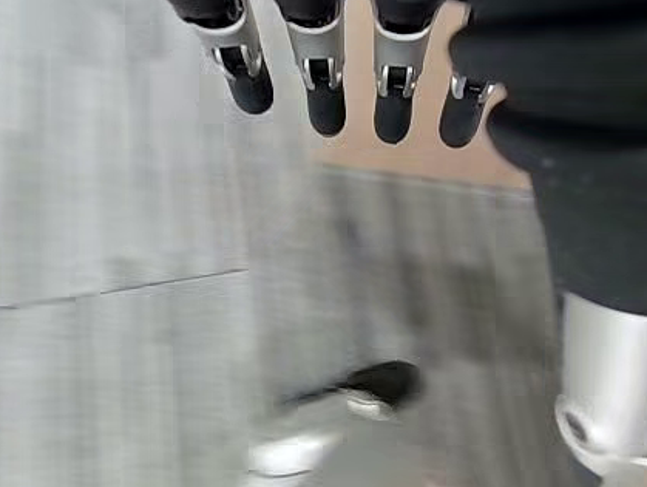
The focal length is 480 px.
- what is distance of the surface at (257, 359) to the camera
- ~64.1 centimetres
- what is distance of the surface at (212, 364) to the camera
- ~63.7 centimetres
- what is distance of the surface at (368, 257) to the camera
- ~68.7 centimetres
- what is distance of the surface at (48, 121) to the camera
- ~72.2 centimetres
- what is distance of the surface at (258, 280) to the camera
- ~66.9 centimetres
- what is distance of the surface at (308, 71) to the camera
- ~17.6 centimetres
